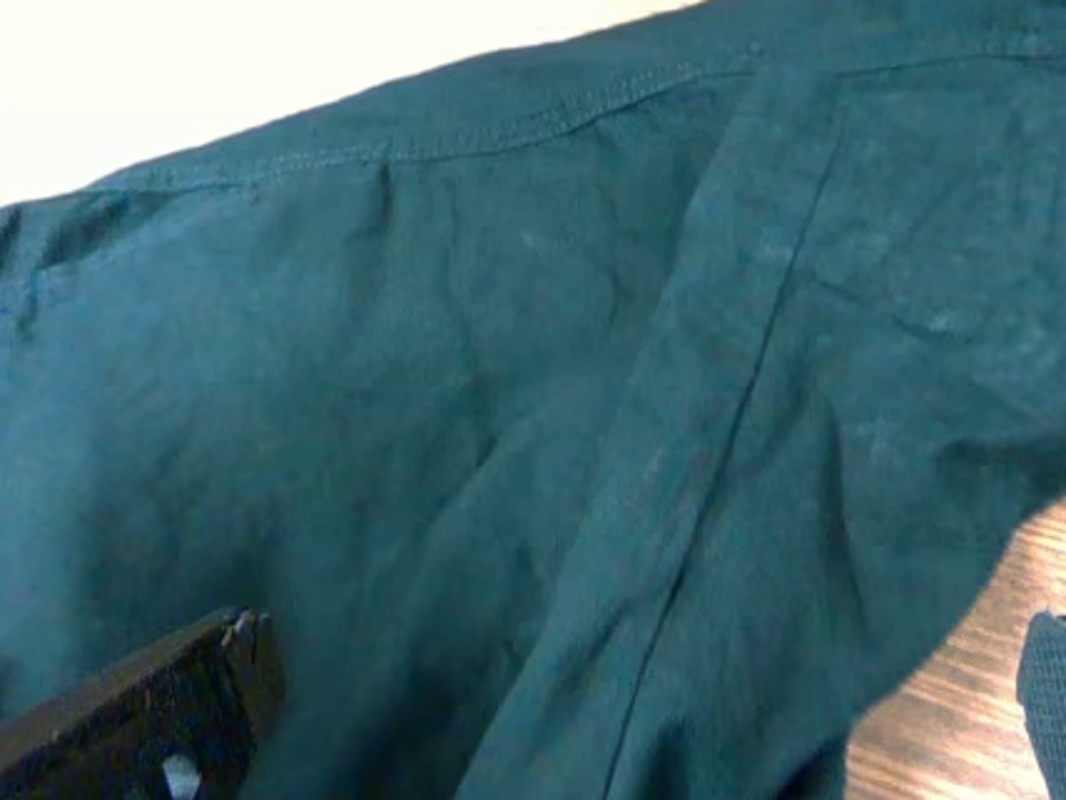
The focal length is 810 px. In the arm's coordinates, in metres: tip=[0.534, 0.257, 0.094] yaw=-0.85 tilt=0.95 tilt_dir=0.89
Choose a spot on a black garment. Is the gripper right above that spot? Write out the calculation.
Black garment: pixel (576, 370)
Spot straight below the gripper: (730, 706)
Error right in the image ≈ -0.044 m
Error up in the image ≈ 0.092 m
Image right, in the arm's axes = (cos(yaw), sin(yaw)) = (cos(-0.85), sin(-0.85)) = (0.660, -0.751)
Image up, in the arm's axes = (-sin(yaw), cos(yaw)) = (0.751, 0.660)
Move = error right · image right + error up · image up = -0.044 · (0.660, -0.751) + 0.092 · (0.751, 0.660) = (0.040, 0.094) m
Goal = tip + move = (0.534, 0.257) + (0.040, 0.094) = (0.574, 0.351) m
Length of the move = √(0.040² + 0.094²) = 0.102 m
Lined up (within 0.02 m)? 0.102 ≥ 0.02, so no
